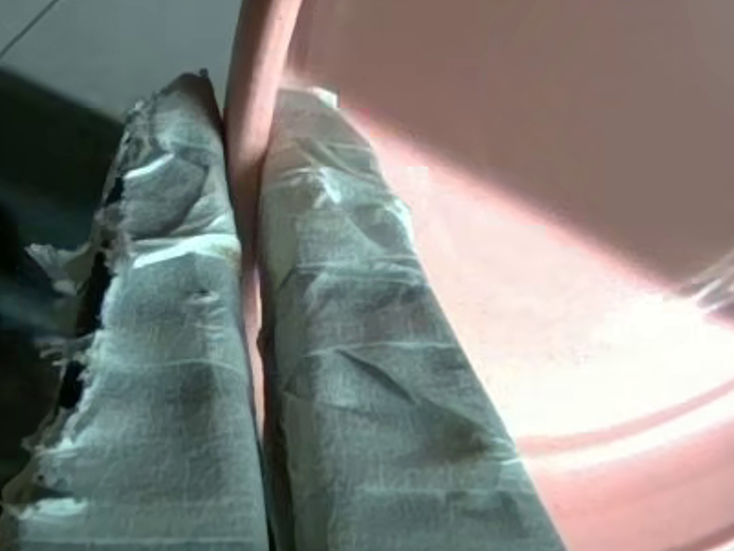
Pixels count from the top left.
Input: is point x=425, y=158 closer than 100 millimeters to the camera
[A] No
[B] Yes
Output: A
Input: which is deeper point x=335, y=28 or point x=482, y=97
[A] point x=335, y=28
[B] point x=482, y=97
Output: B
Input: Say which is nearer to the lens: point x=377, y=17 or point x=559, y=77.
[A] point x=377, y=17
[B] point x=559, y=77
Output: A
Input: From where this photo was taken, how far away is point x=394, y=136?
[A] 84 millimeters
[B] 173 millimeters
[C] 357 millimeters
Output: B
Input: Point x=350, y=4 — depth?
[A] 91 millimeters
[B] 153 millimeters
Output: B
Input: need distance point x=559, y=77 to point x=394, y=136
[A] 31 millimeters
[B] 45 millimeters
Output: A
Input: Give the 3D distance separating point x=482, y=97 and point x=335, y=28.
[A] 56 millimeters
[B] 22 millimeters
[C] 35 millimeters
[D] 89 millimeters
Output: C
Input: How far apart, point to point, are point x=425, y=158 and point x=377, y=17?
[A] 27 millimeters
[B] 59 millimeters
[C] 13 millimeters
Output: A
